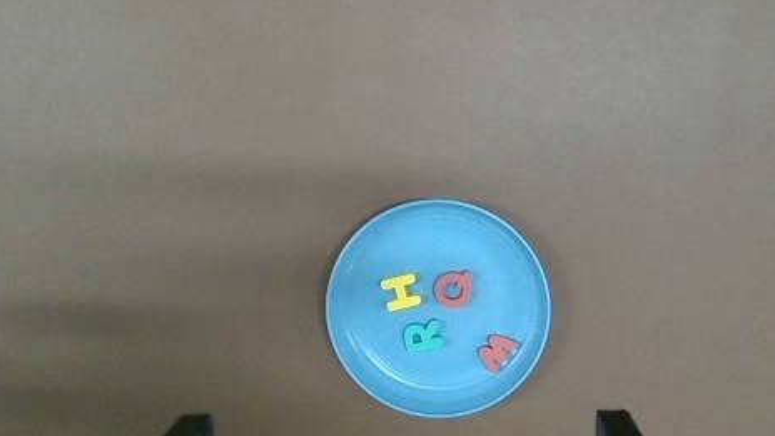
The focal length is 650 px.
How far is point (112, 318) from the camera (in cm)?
60.1
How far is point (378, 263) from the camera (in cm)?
58.2
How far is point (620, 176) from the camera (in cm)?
57.3
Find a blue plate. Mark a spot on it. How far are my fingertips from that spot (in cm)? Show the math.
Where the fingertips would meet: at (407, 420), depth ≈ 16.4 cm
Blue plate: at (436, 289), depth ≈ 58.0 cm
Forward = object depth - fingertip depth = 58.0 - 16.4 = 41.6 cm
Right of the fingertips ≈ -0.1 cm
Down from the fingertips ≈ 3.4 cm
Straight-line distance = √(forward² + right² + down²) = √(41.6² + (-0.1)² + 3.4²) = 41.7 cm
